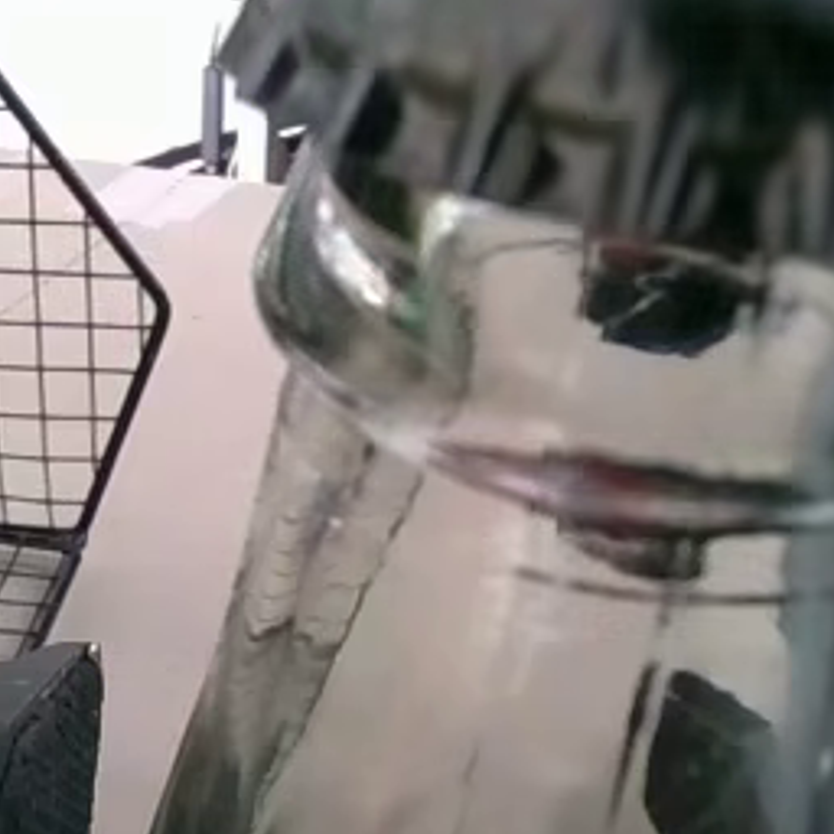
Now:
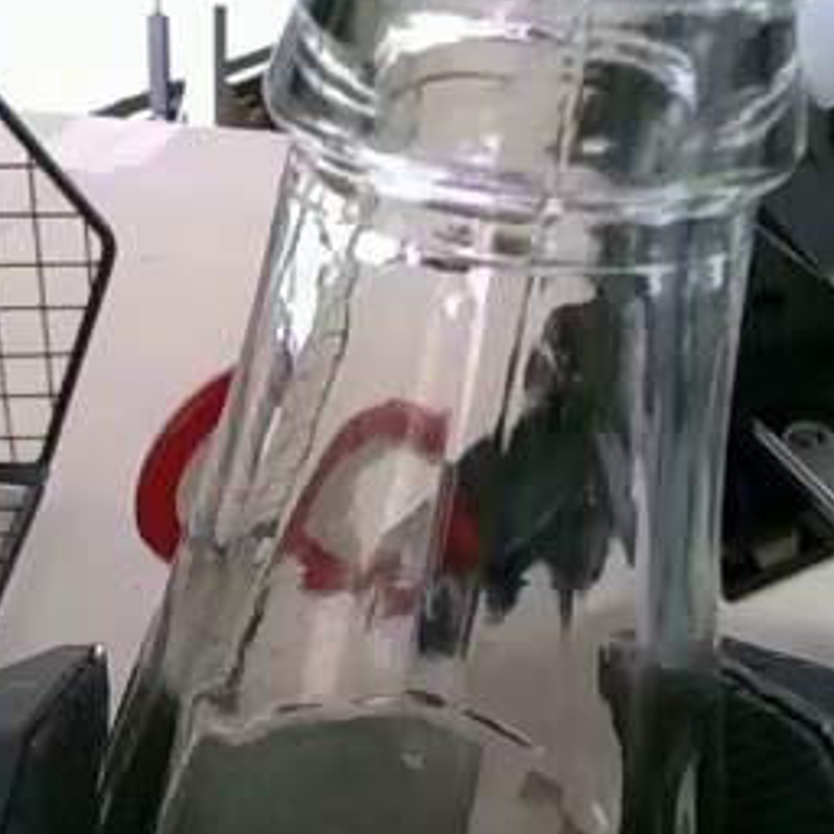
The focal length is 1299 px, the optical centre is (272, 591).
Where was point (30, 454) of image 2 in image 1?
[69, 519]
